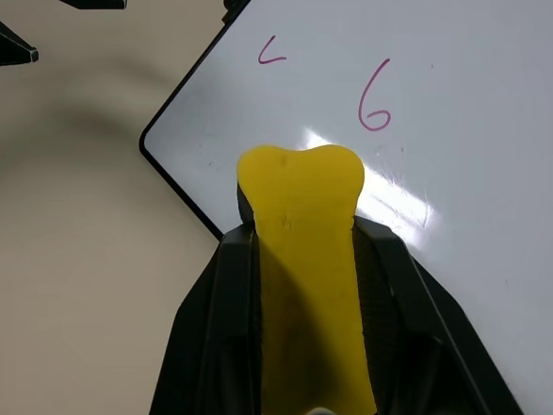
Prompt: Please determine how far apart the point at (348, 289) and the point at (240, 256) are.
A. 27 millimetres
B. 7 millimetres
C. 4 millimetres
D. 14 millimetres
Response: A

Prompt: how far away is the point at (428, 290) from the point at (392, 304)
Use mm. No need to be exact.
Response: 8 millimetres.

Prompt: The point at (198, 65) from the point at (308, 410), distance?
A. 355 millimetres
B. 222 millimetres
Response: B

